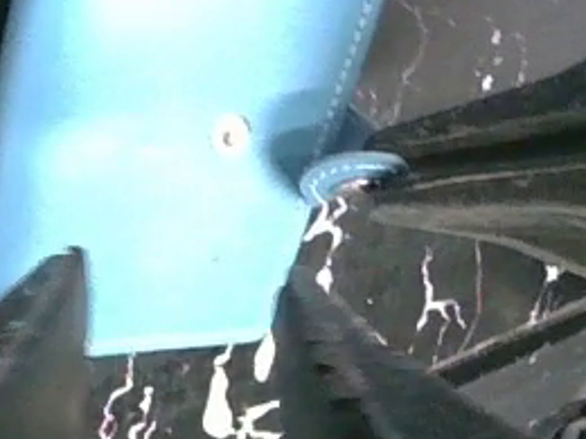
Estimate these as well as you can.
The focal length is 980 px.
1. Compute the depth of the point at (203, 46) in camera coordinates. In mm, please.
182 millimetres.
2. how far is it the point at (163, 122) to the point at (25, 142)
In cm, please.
3 centimetres.
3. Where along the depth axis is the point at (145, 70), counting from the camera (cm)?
18 centimetres.
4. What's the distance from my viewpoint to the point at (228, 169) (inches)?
8 inches.
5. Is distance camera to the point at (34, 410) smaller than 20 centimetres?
Yes.
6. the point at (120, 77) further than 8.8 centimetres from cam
Yes.
